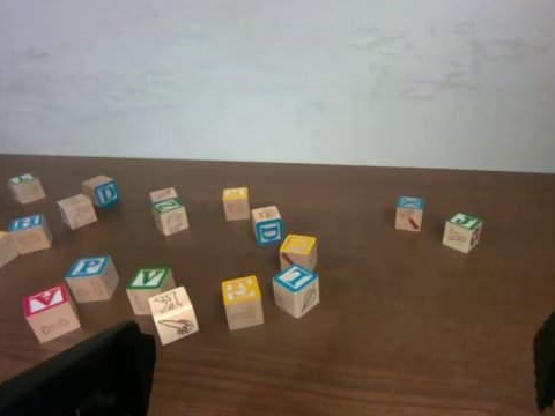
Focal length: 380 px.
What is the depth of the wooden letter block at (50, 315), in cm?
32.3
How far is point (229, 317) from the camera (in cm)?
31.9
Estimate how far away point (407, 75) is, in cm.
56.6
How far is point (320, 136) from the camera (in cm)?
62.9
